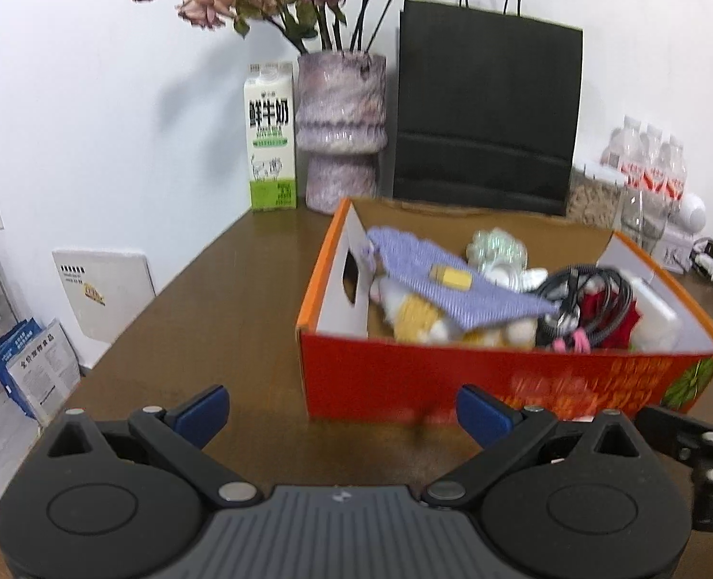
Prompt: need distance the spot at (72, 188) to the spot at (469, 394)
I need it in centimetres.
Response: about 101.5 centimetres

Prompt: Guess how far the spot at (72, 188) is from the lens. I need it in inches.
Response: about 27.2 inches

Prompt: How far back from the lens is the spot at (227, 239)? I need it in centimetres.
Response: about 45.4 centimetres

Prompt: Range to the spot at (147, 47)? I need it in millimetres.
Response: about 504 millimetres

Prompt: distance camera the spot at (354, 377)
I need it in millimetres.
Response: about 187 millimetres

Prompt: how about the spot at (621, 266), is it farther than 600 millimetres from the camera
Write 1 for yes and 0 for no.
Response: 0

